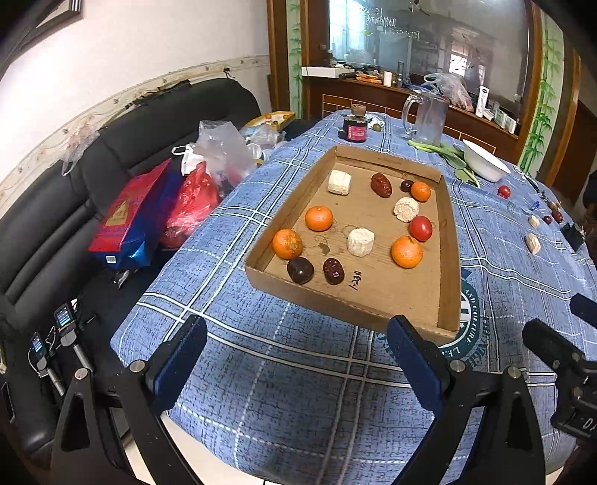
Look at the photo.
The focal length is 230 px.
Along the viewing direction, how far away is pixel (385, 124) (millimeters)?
579

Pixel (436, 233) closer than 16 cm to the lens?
No.

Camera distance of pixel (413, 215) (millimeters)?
275

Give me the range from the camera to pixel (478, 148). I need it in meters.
0.428

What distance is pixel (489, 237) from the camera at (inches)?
10.6

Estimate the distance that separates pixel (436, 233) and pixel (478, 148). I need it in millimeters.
416

